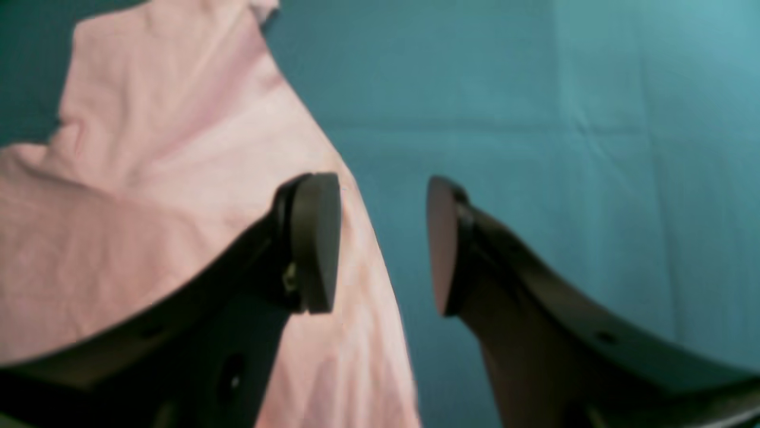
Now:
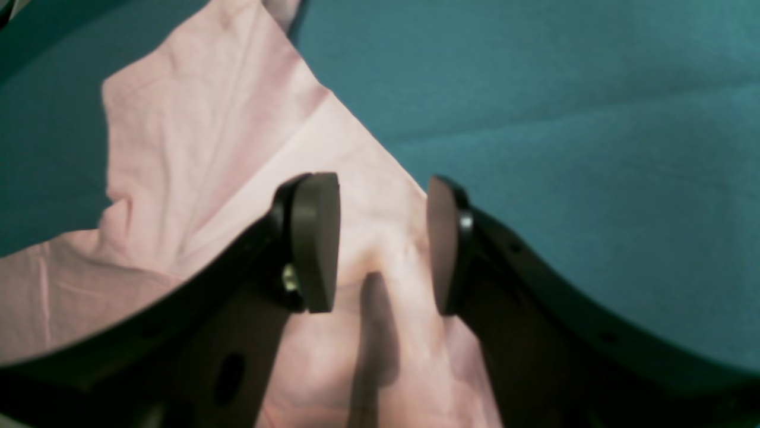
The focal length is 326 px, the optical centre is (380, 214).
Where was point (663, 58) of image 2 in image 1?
[486, 112]
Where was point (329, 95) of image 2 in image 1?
[284, 83]
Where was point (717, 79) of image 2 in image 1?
[509, 130]
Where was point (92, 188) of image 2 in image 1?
[39, 108]
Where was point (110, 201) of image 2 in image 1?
[61, 122]
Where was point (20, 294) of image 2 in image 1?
out of view
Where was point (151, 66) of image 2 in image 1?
[126, 19]
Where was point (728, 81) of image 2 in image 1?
[514, 132]
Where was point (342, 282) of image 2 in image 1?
hidden
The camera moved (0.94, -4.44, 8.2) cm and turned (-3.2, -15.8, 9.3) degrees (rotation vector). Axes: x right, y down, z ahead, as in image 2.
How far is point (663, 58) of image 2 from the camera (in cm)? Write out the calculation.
In image 1: (486, 112)
Lens distortion: small
With the camera's turn undone = (486, 112) rotated by (3.2, 15.8, -9.3) degrees = (578, 49)
Shift in x = 578 − 663 = -85 px
Pixels from centre = 578 − 380 = 198 px
Depth = (focal length × move right − pixels from centre × move ahead) / shift = (326 × 0.94 − 198 × 8.2) / (-85) = (306.44 − 1623.6) / (-85) = -1317.16 / (-85) = 15.5 cm
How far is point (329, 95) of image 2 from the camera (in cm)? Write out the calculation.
In image 1: (284, 83)
Lens distortion: small
With the camera's turn undone = (284, 83) rotated by (3.2, 15.8, -9.3) degrees = (355, 78)
Shift in x = 355 − 329 = 26 px
Pixels from centre = 355 − 380 = -25 px
Depth = (focal length × move right − pixels from centre × move ahead) / shift = (326 × 0.94 − (-25) × 8.2) / 26 = (306.44 − (-205)) / 26 = 511.44 / 26 = 19.7 cm
